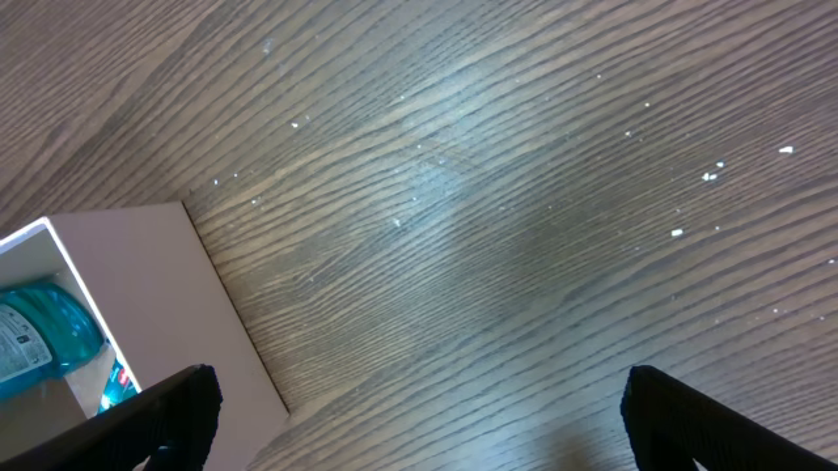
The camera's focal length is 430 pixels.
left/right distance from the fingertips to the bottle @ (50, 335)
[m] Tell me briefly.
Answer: Looks like 0.275 m to the left.
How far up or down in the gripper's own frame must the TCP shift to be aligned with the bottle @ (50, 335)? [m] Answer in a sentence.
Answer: Go 0.130 m down.
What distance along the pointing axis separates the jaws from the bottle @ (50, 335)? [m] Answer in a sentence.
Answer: I'd say 0.182 m.
